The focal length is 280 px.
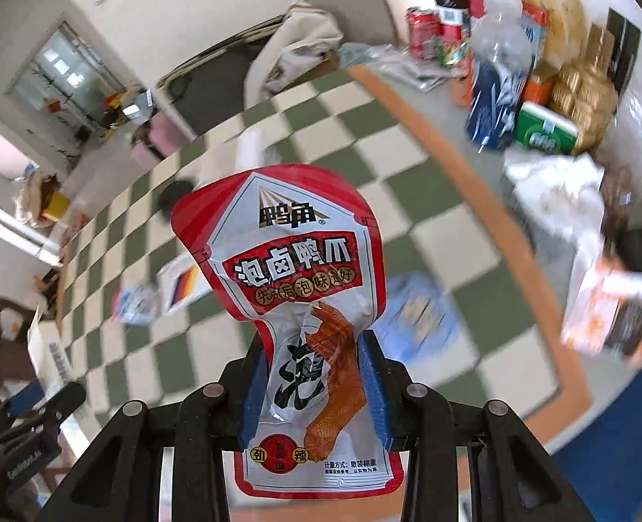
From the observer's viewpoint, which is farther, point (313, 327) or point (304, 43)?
point (304, 43)

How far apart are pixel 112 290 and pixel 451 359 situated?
20.95 inches

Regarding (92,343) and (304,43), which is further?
(304,43)

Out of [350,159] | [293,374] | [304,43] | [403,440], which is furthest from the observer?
[304,43]

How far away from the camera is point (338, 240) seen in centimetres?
9.7

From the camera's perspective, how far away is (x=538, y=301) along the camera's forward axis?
22.6cm

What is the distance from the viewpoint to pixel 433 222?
0.296 m

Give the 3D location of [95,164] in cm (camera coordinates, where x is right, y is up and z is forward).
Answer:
(-292.9, 129.4, 259.3)

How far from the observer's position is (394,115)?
37.8cm

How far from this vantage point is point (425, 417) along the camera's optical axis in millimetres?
61

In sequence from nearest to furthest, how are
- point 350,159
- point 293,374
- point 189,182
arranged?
point 293,374, point 350,159, point 189,182

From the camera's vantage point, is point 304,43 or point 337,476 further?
point 304,43

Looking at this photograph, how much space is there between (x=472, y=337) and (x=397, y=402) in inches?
8.31

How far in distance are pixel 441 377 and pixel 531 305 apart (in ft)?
0.406

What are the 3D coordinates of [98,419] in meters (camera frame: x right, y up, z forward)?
(-0.386, -0.274, 0.306)

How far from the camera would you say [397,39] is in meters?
0.683

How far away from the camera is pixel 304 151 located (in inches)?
15.45

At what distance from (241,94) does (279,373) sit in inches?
45.82

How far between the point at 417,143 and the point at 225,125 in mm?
367

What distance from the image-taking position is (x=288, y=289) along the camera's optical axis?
10.0cm

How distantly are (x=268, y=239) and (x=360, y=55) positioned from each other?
0.843m

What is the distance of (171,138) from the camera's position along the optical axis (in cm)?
121.3

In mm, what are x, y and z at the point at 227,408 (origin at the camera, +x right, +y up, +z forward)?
(-26, -42, 68)
